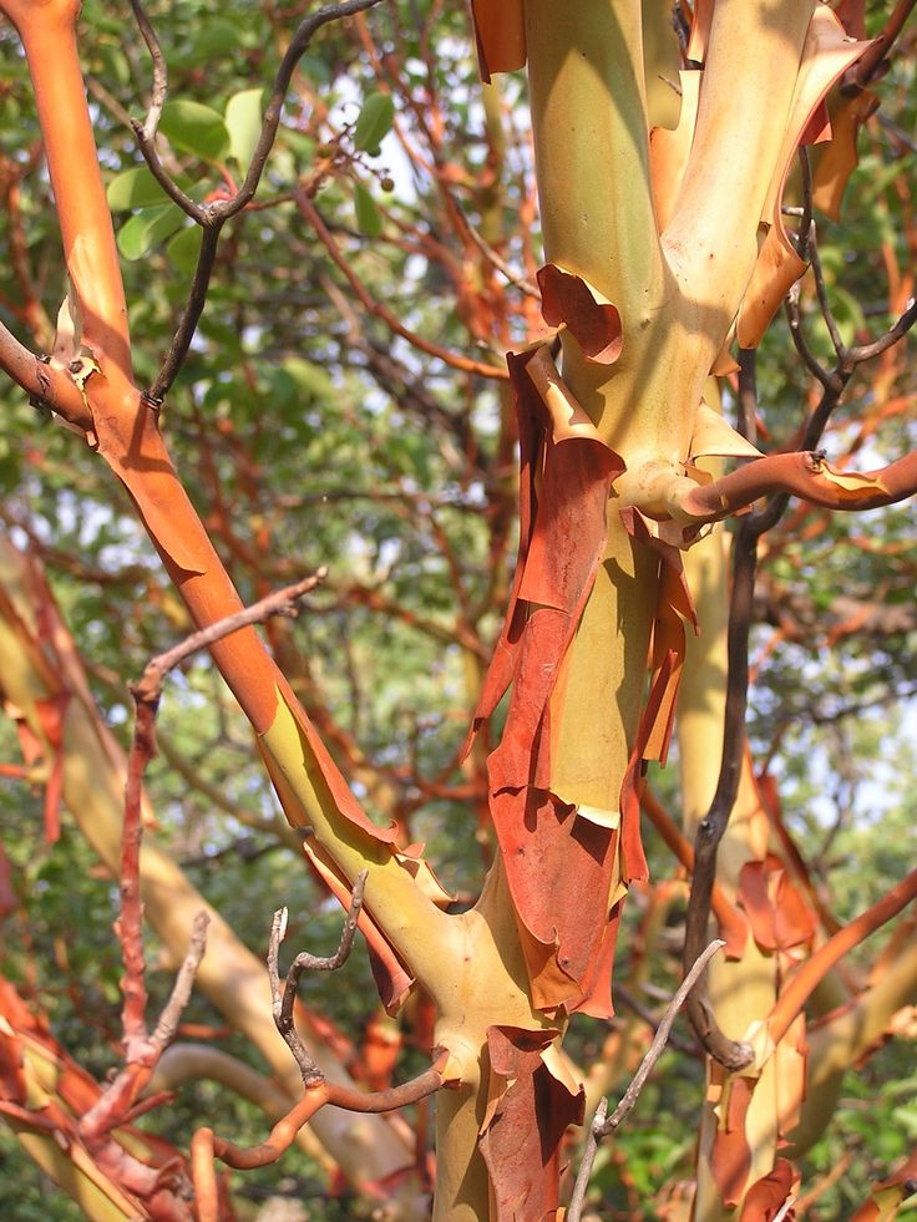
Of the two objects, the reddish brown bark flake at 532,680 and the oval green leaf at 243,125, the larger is the reddish brown bark flake.
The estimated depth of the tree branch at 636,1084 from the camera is 1.04 m.
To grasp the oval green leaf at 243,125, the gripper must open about 0.03 m.
